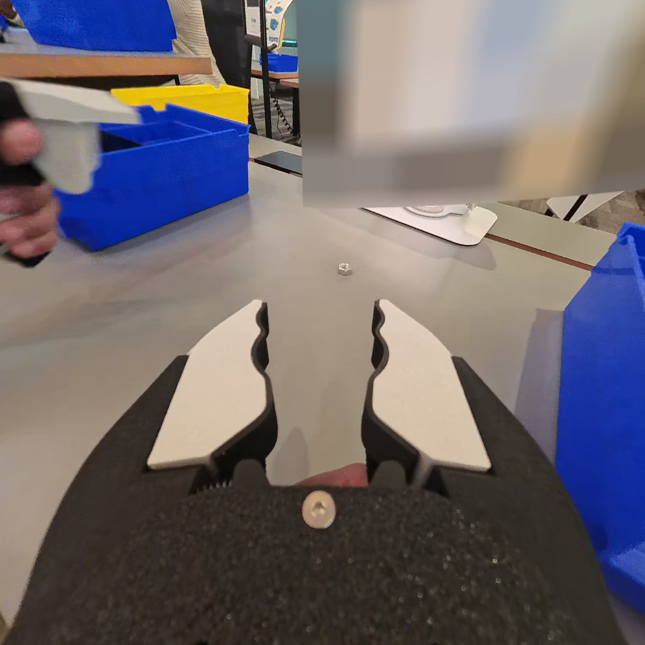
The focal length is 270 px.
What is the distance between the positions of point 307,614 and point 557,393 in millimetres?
296

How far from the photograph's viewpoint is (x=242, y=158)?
442mm

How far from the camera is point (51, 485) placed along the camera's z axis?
16.9 cm

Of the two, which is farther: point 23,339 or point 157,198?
point 157,198

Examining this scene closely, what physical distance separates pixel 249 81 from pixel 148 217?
1.36m

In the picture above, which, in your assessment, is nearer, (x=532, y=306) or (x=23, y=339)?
(x=23, y=339)

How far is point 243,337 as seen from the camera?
9.9cm

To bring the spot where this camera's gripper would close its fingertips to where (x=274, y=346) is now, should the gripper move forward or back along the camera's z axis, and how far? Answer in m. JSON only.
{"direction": "forward", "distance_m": 0.114}

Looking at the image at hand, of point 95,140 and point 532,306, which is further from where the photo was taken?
point 532,306

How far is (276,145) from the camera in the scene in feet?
2.37

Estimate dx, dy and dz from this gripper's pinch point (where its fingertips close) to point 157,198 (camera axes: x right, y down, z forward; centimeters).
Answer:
(-22.2, -15.7, 22.1)

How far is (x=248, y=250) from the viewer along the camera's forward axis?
36.7 centimetres

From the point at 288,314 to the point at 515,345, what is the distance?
0.24 meters

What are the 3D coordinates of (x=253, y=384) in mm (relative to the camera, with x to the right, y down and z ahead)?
(-20, 18, 80)

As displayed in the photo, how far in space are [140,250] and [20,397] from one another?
20.8 centimetres

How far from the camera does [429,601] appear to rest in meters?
0.04

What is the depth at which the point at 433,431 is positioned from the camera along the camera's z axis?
67 millimetres

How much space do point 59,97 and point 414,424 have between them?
0.25 metres

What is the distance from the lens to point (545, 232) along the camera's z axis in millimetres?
467

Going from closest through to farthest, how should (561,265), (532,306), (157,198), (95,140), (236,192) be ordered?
1. (95,140)
2. (532,306)
3. (157,198)
4. (561,265)
5. (236,192)

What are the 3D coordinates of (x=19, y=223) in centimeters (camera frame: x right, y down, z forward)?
(-23.1, -7.5, 20.6)

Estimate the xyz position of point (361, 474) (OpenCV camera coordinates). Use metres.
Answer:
(0.027, 0.104, 0.185)

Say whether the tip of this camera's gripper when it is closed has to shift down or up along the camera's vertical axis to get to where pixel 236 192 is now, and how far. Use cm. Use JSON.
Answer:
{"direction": "up", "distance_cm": 21.6}

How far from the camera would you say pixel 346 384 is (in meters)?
0.23

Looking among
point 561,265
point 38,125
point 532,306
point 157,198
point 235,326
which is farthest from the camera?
point 561,265

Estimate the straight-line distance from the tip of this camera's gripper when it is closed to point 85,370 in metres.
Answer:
0.22

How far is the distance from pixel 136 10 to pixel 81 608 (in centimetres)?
112.6
